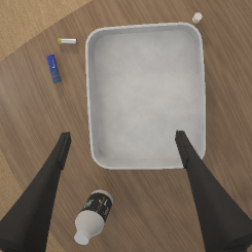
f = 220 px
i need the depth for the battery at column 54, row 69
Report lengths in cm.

48.3 cm

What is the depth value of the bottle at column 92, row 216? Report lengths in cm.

43.8 cm

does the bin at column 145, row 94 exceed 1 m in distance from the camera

no

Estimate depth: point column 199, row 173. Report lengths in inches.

4.6 in

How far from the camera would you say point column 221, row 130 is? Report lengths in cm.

47.8 cm

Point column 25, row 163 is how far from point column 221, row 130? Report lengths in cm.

52.8 cm

